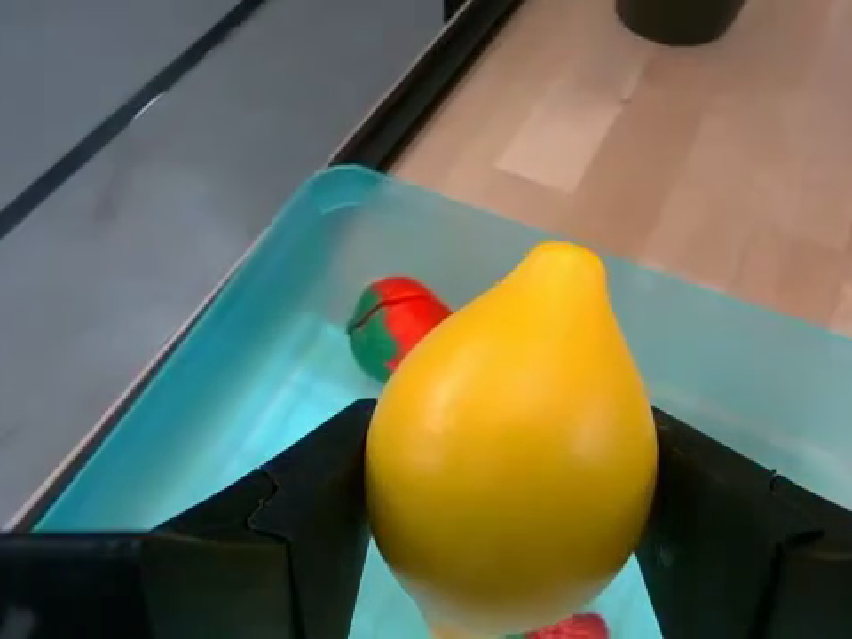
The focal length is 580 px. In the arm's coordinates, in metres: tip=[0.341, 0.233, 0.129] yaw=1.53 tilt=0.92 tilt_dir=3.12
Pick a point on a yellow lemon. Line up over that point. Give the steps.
Yellow lemon: at (512, 442)
Spot straight below the gripper: (500, 425)
Gap right in the image ≈ -0.001 m
Gap up in the image ≈ -0.016 m
Image right, in the arm's axes = (cos(yaw), sin(yaw)) = (cos(1.53), sin(1.53)) = (0.041, 0.999)
Image up, in the arm's axes = (-sin(yaw), cos(yaw)) = (-0.999, 0.041)
Move = gap right × image right + gap up × image up = -0.001 × (0.041, 0.999) + (-0.016) × (-0.999, 0.041) = (0.016, -0.002) m
New position = tip + move = (0.341, 0.233) + (0.016, -0.002) = (0.357, 0.231) m
Length of the move = √(0.016² + (-0.002)²) = 0.016 m
Lined up before moving (within 0.02 m)? 0.016 < 0.02, so yes
